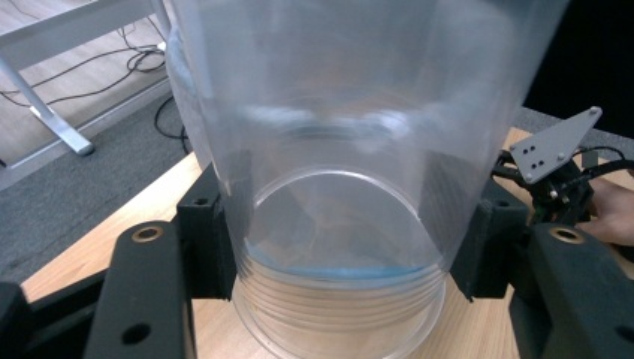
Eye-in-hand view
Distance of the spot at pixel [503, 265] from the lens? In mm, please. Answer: 83
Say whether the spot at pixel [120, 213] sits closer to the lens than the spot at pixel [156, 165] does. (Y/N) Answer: Y
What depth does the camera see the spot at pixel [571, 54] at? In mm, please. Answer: 1044
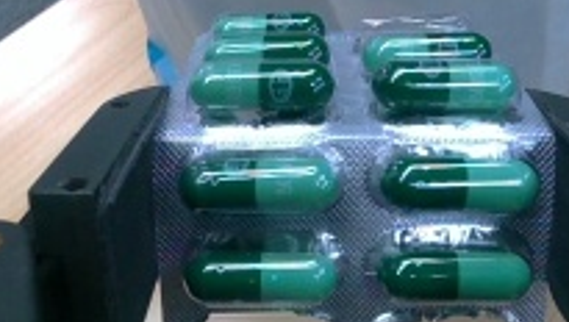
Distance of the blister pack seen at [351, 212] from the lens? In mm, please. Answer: 85
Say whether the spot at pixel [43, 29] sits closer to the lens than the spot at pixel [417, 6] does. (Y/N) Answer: N
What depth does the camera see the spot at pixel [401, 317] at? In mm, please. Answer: 88
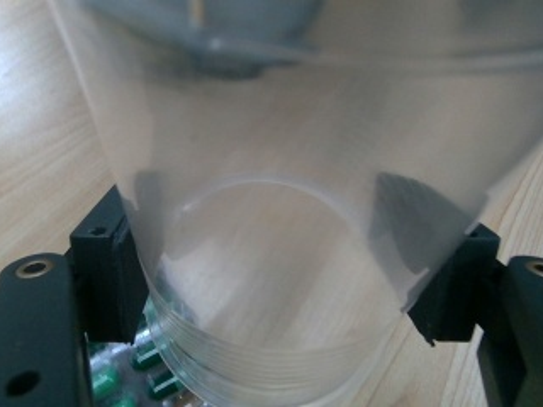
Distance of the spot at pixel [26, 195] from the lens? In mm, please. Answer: 185
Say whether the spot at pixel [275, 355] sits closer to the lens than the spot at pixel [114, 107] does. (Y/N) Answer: Y
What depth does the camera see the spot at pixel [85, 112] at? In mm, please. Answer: 217
